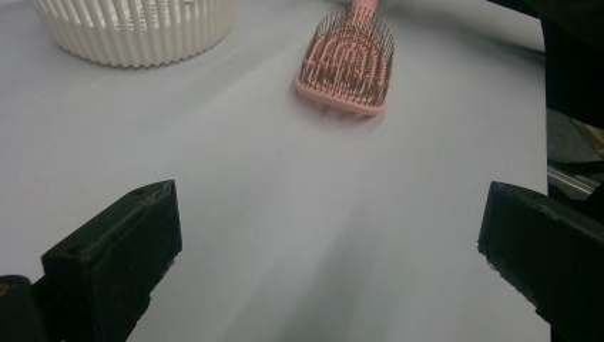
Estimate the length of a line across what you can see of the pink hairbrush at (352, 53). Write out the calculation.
Actual size ≈ 7.2 cm
Endpoints: (311, 43), (390, 62)
Apparent size = √((390 − 311)² + (62 − 43)²) = 81 px
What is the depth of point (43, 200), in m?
0.154
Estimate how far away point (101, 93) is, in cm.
20.7
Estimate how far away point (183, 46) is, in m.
0.231
